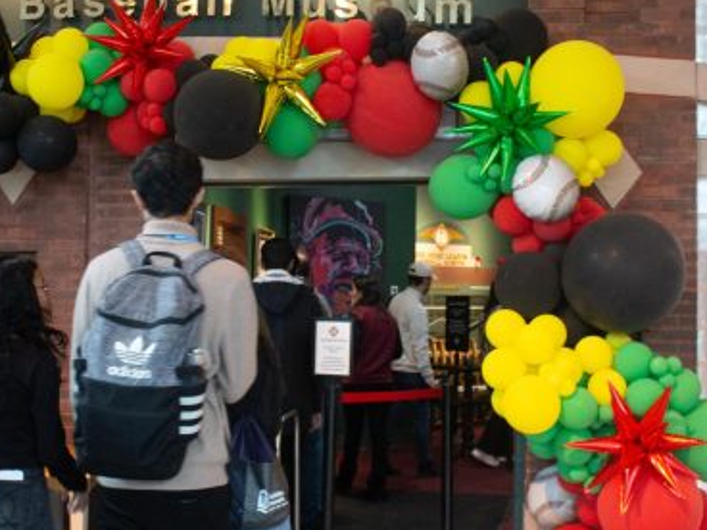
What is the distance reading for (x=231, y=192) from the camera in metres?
8.68

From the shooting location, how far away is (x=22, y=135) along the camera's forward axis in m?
5.80

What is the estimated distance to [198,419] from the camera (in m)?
2.46

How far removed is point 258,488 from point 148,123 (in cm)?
318

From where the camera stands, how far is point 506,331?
5.10 m

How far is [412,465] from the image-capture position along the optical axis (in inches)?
352

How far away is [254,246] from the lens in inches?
381

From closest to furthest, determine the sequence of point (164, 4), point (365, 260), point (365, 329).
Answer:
point (164, 4) → point (365, 329) → point (365, 260)

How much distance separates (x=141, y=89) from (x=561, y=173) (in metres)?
2.22

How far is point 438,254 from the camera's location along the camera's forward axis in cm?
1189

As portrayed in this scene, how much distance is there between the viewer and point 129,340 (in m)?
2.43

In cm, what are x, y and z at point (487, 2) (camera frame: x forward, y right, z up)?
(605, 74, 146)

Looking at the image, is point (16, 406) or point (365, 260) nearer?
point (16, 406)

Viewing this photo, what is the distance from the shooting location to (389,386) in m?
7.37

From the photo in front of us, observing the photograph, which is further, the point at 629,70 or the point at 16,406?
the point at 629,70

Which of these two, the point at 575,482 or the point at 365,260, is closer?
the point at 575,482

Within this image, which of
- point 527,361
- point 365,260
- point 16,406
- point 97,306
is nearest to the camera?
point 97,306

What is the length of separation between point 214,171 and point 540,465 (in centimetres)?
241

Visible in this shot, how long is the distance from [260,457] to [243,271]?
0.55 meters

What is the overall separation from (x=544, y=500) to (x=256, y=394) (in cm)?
301

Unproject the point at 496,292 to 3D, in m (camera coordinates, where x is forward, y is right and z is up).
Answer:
(5.38, 0.71, -0.14)

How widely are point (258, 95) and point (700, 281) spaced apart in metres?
2.55

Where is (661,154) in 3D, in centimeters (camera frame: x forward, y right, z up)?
(581, 165, 59)
